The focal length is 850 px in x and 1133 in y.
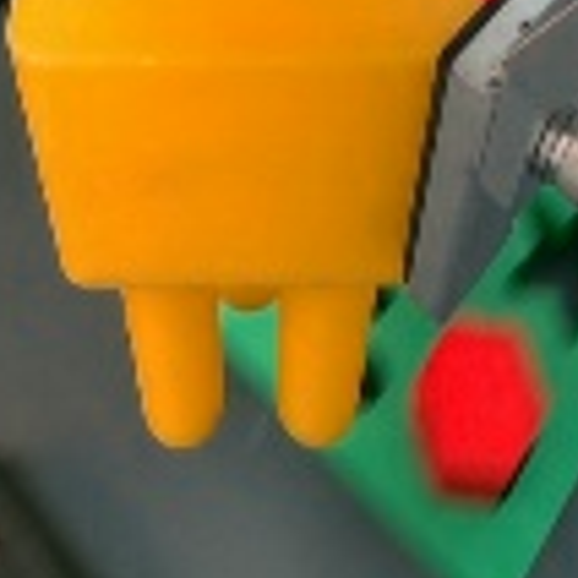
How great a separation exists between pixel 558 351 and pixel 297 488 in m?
0.138

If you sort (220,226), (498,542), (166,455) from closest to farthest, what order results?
(220,226) < (498,542) < (166,455)

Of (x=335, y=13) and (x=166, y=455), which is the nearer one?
(x=335, y=13)

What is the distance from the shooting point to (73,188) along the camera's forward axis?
0.130 m

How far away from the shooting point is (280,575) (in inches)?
16.86

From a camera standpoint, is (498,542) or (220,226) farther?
(498,542)

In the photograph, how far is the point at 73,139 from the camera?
12.2 centimetres

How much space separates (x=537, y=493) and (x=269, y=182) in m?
0.282

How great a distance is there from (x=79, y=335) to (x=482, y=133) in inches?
15.32

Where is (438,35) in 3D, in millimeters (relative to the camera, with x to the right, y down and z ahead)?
(20, -25, 113)

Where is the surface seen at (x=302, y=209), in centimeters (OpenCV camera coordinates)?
(0.2, -0.9, 13.3)

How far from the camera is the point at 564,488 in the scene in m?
0.375

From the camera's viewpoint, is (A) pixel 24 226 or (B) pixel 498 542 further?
(A) pixel 24 226

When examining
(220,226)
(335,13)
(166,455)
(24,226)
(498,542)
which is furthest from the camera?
(24,226)

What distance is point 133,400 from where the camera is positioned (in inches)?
18.05

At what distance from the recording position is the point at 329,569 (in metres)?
0.426

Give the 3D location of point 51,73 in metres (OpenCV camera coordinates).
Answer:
(-0.032, -0.022, 0.114)

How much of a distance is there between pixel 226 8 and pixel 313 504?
1.117 feet

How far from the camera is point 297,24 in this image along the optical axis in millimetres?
113

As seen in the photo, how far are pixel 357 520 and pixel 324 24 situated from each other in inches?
13.33

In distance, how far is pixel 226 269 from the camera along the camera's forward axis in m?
0.143

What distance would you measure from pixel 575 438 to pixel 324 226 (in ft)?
0.909

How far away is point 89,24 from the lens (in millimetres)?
113
